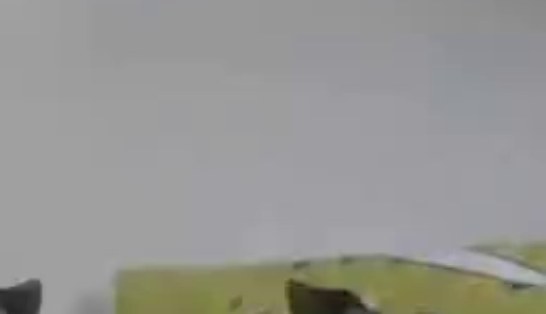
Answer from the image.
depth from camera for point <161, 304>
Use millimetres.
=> 262
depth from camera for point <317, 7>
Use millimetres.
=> 552
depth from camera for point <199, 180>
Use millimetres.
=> 340
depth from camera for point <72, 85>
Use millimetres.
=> 404
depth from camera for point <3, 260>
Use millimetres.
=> 273
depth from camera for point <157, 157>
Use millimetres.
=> 352
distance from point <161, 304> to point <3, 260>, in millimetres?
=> 70
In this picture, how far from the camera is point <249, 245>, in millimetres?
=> 304
